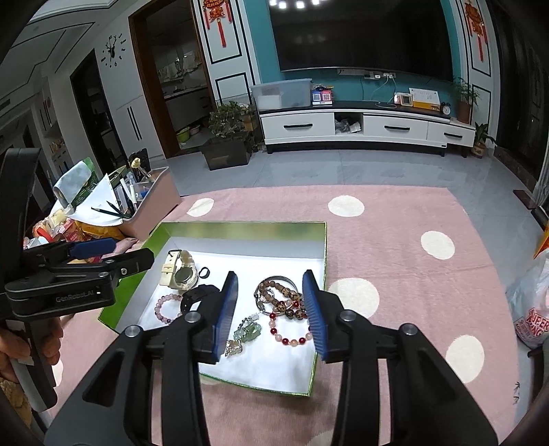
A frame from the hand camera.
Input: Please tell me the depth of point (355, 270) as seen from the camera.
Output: ~0.28 m
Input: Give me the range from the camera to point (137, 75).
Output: ~1.66 m
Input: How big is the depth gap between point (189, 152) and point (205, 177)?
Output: ~0.69 m
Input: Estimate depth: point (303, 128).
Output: ~1.59 m
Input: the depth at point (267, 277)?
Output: ~0.30 m
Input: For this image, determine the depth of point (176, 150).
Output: ~2.55 m
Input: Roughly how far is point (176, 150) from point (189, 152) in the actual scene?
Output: ~0.34 m
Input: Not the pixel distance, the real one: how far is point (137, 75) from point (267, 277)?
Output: ~2.79 m
